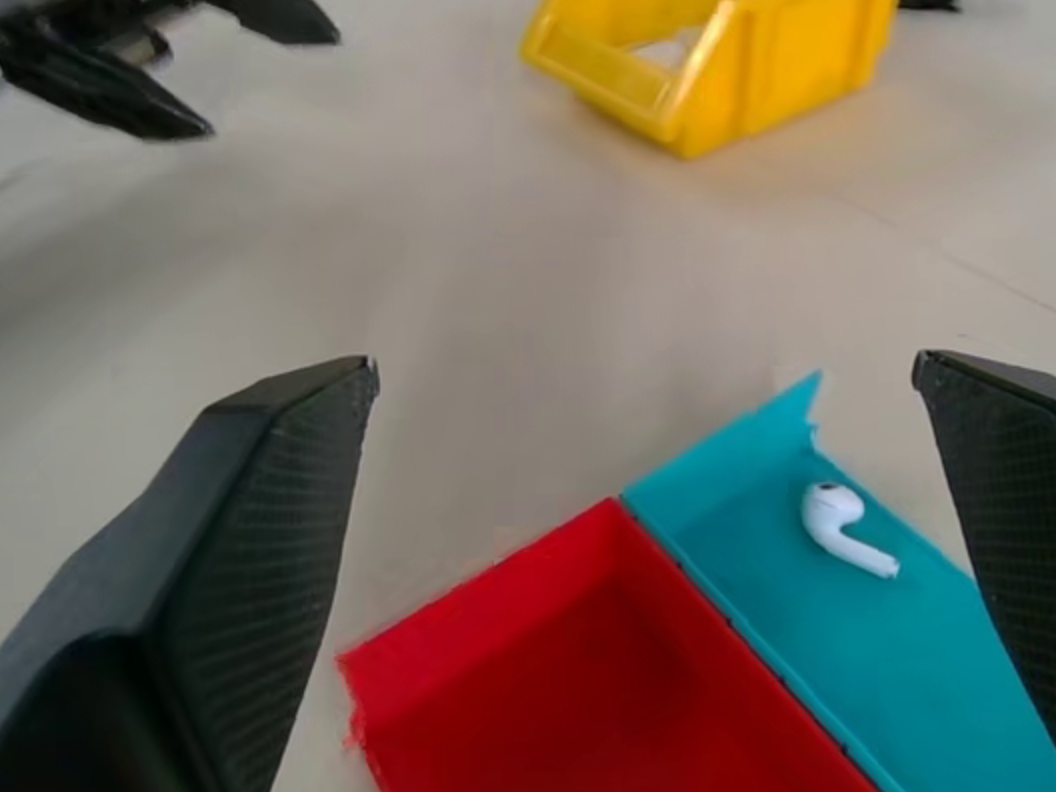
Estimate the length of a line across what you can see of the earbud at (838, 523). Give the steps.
Real size ≈ 2.7 cm
Edges: (816, 485), (867, 571)
Size in the image = √((867 - 816)² + (571 - 485)²) = 100 px
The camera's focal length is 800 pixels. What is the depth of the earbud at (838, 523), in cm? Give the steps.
Depth = focal length · real size / size in the image = 800 · 2.7 / 100 = 21.6 cm
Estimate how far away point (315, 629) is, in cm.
7.9
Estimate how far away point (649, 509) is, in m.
0.221
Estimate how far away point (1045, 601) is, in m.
0.074
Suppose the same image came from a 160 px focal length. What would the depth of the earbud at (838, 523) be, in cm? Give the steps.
Depth = focal length · real size / size in the image = 160 · 2.7 / 100 = 4.3 cm
